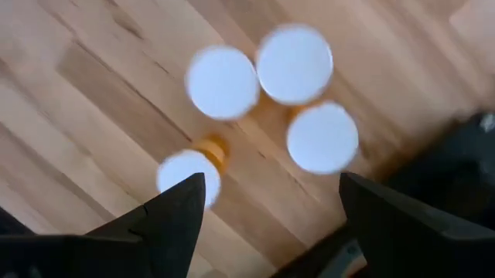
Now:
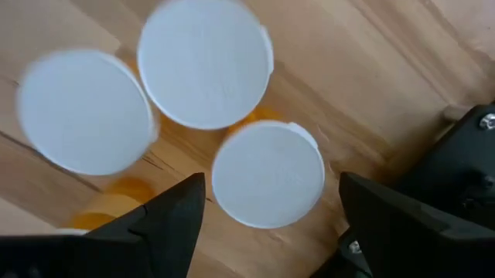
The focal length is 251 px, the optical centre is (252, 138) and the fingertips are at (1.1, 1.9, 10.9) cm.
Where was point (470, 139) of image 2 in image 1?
[471, 137]
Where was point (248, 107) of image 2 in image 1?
[312, 95]
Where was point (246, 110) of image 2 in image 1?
[310, 97]
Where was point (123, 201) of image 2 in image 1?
[212, 147]
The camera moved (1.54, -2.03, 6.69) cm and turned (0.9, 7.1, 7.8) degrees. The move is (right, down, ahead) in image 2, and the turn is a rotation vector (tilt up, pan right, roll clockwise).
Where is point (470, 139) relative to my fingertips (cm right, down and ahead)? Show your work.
Match in image 1: (471, 137)
Lens distortion: small
With the camera's turn undone = (471, 137) rotated by (-0.9, -7.1, -7.8) degrees = (420, 116)
Parallax in x = 420 - 470 = -50 px
Pixels from centre = 420 - 252 = 168 px
Depth = (focal length * move right - pixels from centre * move ahead) / parallax = (251 * 1.54 - 168 * 6.69) / (-50) = (386.54 - 1123.92) / (-50) = -737.38 / (-50) = 14.7 cm
Right of the camera: about 13.0 cm
Down from the camera: about 0.1 cm
Offset = (right, down, depth) - fingertips = (13.0, 0.1, 14.7) - (1.1, 1.9, 10.9) = (11.9, -1.8, 3.8) cm
Between the fingers? no
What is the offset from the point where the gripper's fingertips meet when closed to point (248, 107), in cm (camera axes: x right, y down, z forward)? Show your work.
Match in image 1: (312, 95)
Lens distortion: small
With the camera's turn undone = (312, 95) rotated by (-0.9, -7.1, -7.8) degrees = (274, 94)
Parallax in x = 274 - 248 = 26 px
Pixels from centre = 274 - 252 = 22 px
Depth = (focal length * move right - pixels from centre * move ahead) / parallax = (251 * 1.54 - 22 * 6.69) / 26 = (386.54 - 147.18) / 26 = 239.36 / 26 = 9.2 cm
Right of the camera = (x - centre x) * depth / focal length = (248 - 252) * 9.2 / 251 = -0.1 cm
Down from the camera = (y - centre y) * depth / focal length = (107 - 138) * 9.2 / 251 = -1.1 cm
Offset = (right, down, depth) - fingertips = (-0.1, -1.1, 9.2) - (1.1, 1.9, 10.9) = (-1.2, -3.0, -1.7) cm
Between the fingers? no
